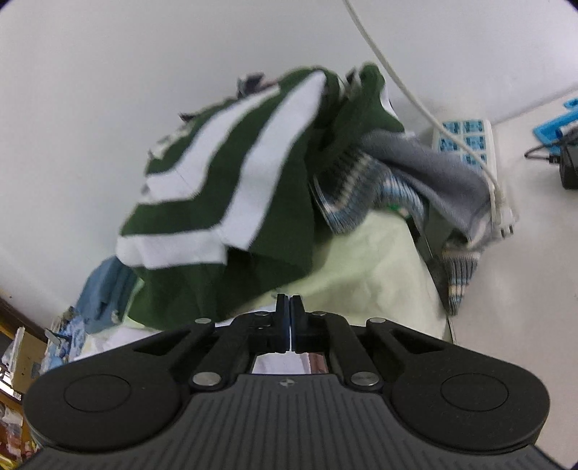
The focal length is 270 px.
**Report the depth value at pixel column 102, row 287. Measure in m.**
0.454 m

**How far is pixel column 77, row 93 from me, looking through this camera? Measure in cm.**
33.0 cm

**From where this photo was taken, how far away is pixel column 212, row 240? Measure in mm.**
208 mm

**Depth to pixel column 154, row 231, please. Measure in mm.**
210 mm

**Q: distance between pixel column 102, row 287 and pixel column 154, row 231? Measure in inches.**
15.1 in

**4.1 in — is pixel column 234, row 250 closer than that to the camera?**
Nope

